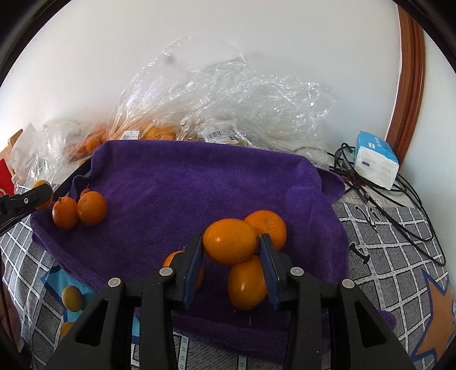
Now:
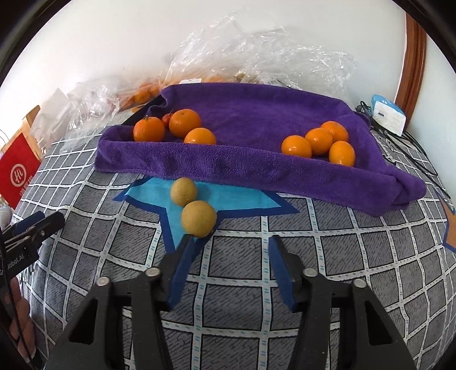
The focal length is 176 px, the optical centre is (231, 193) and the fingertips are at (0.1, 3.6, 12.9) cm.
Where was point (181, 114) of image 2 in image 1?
[83, 201]
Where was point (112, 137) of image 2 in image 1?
[38, 217]
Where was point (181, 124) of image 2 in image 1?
[82, 214]
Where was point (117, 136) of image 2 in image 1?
[43, 216]
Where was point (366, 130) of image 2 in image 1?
[323, 218]
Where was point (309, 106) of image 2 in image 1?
[256, 168]
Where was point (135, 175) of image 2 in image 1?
[52, 261]
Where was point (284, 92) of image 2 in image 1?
[222, 151]
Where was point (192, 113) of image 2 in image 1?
[95, 200]
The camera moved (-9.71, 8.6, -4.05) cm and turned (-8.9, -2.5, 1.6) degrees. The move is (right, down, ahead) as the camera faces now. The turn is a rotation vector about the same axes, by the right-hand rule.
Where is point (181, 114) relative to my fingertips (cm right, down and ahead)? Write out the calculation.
In image 1: (83, 201)
Lens distortion: too large to triangulate
Depth by eye ≈ 19.3 cm
Right of the camera ≈ -6.2 cm
Down from the camera ≈ -9.7 cm
From the fingertips = (right, down, depth) − fingertips = (-6.2, -9.7, 19.3) − (0.1, 3.6, 12.9) = (-6.3, -13.3, 6.4) cm
Between the fingers? no
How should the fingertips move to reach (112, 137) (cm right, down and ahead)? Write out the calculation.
In image 1: (38, 217)
Lens distortion: too large to triangulate
Depth by eye ≈ 17.2 cm
Right of the camera ≈ -14.8 cm
Down from the camera ≈ -7.0 cm
From the fingertips = (right, down, depth) − fingertips = (-14.8, -7.0, 17.2) − (0.1, 3.6, 12.9) = (-14.9, -10.6, 4.3) cm
Between the fingers? no
